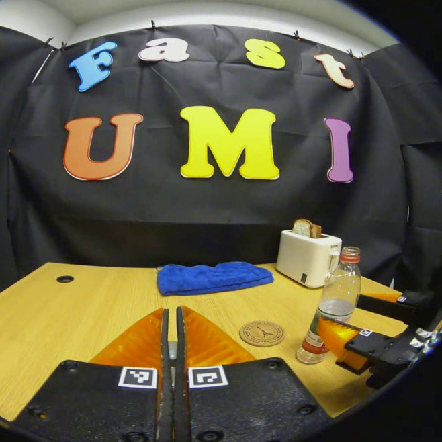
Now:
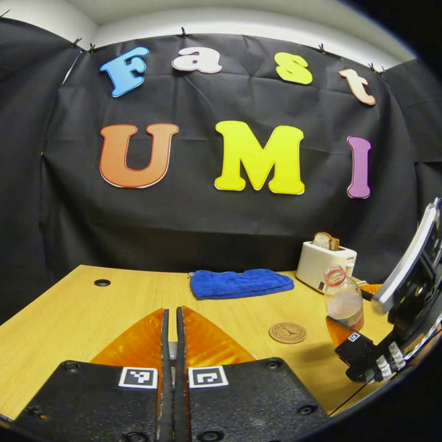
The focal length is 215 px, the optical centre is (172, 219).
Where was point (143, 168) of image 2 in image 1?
[106, 160]
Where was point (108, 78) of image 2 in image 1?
[76, 74]
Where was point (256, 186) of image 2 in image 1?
[226, 172]
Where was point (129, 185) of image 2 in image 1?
[92, 177]
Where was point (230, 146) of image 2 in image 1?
[196, 132]
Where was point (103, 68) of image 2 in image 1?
[72, 64]
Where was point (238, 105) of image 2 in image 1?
[205, 91]
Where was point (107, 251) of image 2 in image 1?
[73, 247]
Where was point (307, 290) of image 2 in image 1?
[289, 283]
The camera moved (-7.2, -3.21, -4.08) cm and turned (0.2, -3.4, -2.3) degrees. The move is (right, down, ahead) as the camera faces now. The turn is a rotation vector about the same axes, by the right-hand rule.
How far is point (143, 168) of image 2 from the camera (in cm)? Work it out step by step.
Match in image 1: (106, 160)
Lens distortion: too large to triangulate
Depth by eye ≈ 74.3 cm
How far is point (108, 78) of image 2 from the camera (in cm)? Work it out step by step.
Match in image 1: (76, 74)
Lens distortion: too large to triangulate
Depth by eye ≈ 76.7 cm
